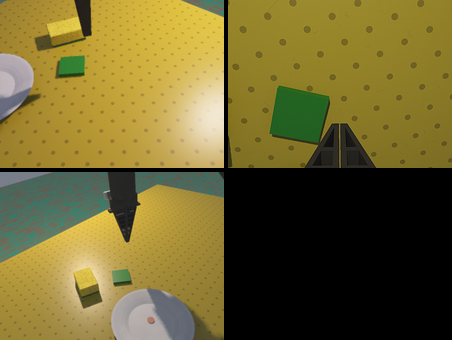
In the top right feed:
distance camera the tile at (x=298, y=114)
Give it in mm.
~246 millimeters.
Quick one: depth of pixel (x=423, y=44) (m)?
~0.238 meters.
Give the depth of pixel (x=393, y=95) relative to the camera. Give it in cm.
~25.6 centimeters.
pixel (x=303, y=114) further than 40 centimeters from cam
No.
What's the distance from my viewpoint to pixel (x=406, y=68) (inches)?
~9.7 inches.
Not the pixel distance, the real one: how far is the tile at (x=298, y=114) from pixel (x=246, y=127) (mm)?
~69 millimeters.
